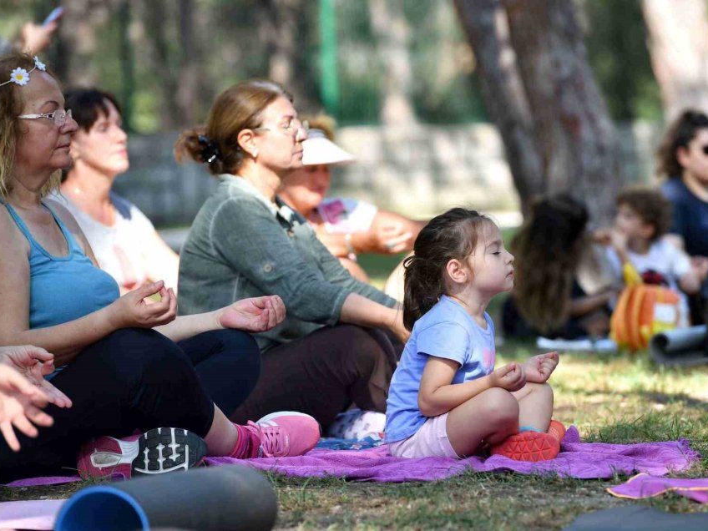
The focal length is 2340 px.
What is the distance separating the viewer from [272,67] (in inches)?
2108

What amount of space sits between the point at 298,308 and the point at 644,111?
212 ft

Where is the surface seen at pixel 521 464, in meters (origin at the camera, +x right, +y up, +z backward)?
(0.54, -0.64, -7.58)

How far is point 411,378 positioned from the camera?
8093 millimetres

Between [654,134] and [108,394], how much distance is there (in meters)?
36.5

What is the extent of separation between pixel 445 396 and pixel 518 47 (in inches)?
460

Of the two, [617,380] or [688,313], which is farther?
[688,313]

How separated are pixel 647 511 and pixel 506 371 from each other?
51.3 inches

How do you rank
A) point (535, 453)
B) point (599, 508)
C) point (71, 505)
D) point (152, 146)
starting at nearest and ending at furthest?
point (71, 505) < point (599, 508) < point (535, 453) < point (152, 146)

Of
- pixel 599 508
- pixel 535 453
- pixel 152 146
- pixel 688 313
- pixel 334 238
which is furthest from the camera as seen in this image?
pixel 152 146

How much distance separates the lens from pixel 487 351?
8.08m

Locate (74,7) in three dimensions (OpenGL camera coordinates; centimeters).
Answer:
(-498, 459, -4170)

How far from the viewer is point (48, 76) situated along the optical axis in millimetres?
8049

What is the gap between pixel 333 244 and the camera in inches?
455

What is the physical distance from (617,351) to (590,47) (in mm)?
52966

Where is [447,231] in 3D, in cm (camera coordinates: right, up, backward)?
(32, 12, -816)

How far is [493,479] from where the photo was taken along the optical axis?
7.41 metres

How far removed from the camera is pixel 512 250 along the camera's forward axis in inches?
624

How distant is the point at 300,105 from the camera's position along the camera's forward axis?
4675cm

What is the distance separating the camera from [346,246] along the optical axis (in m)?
11.6

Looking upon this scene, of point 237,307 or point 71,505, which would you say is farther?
point 237,307

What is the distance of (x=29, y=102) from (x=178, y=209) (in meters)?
30.3

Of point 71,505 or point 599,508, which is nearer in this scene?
point 71,505
